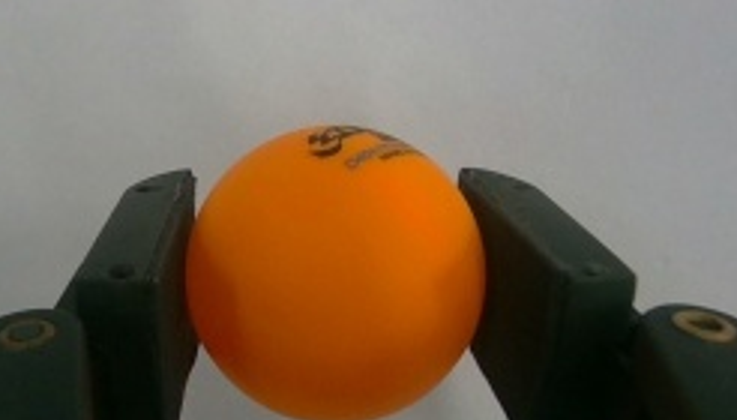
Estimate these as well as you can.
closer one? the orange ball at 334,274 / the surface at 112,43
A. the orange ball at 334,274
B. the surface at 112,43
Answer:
A
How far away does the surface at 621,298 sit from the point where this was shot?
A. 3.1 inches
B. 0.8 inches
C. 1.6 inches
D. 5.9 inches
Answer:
A
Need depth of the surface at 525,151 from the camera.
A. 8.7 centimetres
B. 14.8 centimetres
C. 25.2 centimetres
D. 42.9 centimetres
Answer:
B
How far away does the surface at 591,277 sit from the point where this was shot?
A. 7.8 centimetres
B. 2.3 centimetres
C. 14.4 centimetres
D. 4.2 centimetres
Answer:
A
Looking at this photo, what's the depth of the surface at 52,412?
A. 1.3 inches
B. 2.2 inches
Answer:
B
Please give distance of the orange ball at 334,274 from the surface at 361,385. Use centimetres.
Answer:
1.5 centimetres
